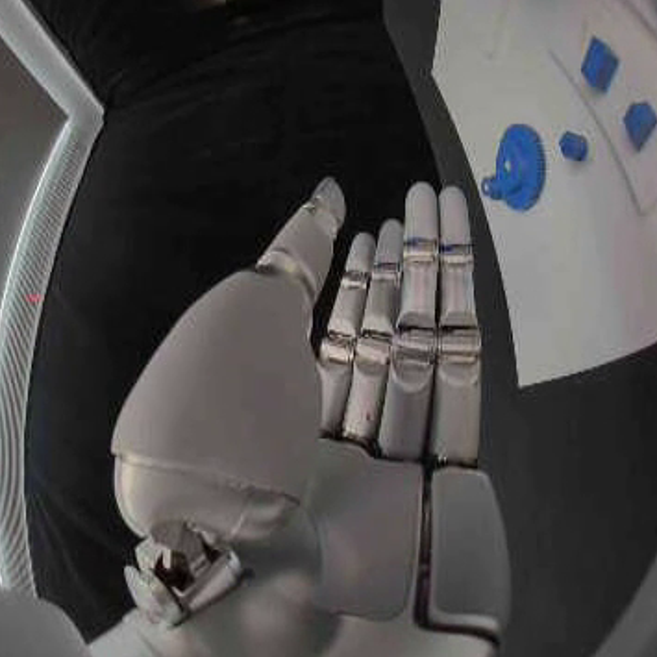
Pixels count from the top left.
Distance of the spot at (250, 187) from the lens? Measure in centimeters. Depth: 75.1 centimeters.
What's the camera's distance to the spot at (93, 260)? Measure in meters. I'd say 0.805 meters.
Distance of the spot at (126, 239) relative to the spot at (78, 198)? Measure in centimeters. 70.3 centimeters or so.
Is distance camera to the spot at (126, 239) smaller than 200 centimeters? yep
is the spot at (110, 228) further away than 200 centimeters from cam nope
